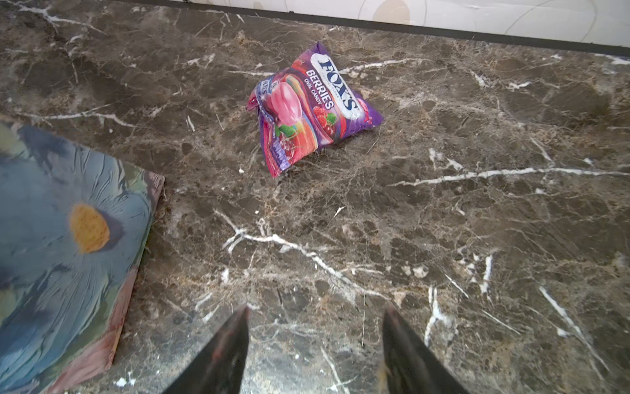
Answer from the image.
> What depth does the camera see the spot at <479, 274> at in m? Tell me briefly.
Estimated at 0.241 m.
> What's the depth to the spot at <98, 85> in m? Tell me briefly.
Estimated at 0.337 m.
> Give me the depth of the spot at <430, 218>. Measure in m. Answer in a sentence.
It's roughly 0.258 m from the lens.
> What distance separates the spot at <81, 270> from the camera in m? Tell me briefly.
Around 0.161 m.
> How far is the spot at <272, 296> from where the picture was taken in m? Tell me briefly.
Roughly 0.249 m.
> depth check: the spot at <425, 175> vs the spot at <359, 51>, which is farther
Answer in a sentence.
It would be the spot at <359, 51>.
